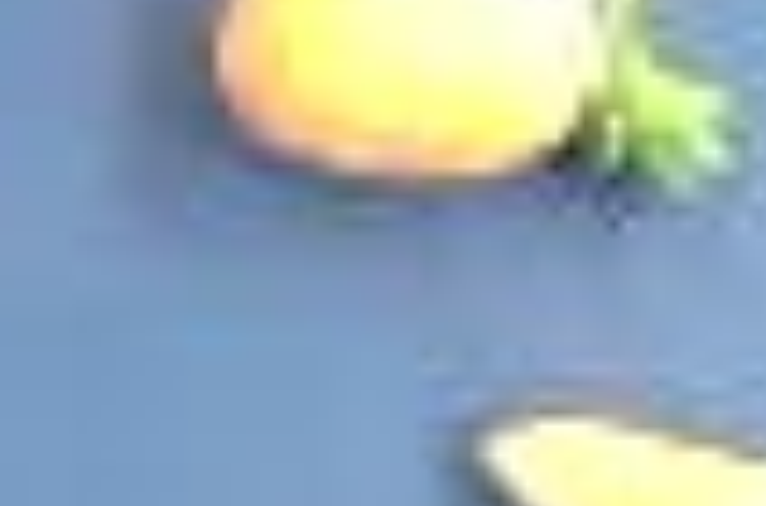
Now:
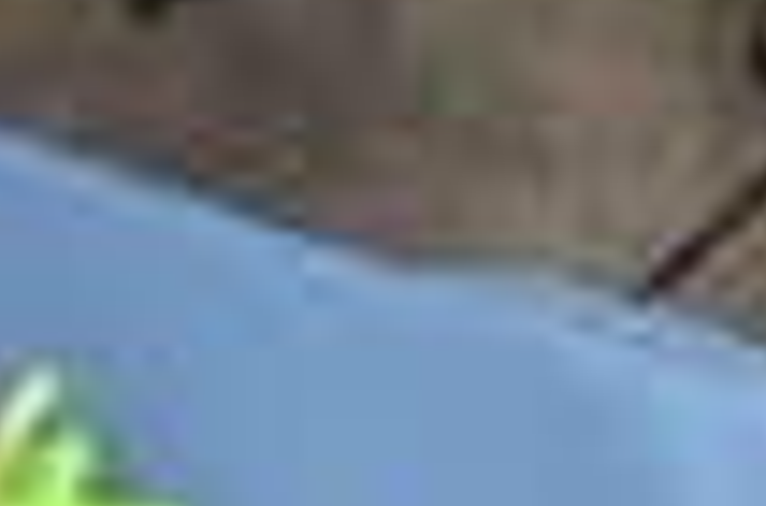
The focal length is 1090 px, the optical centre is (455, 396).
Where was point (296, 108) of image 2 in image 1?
out of view
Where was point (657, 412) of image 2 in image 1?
out of view
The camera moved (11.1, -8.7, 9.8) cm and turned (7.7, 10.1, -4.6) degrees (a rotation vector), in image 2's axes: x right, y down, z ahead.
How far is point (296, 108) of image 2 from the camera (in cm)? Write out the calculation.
In image 1: out of view, so can't triangulate
Estimated depth ~ 114.6 cm
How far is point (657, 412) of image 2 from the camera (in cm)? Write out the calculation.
In image 1: out of view, so can't triangulate
Estimated depth ~ 44.1 cm
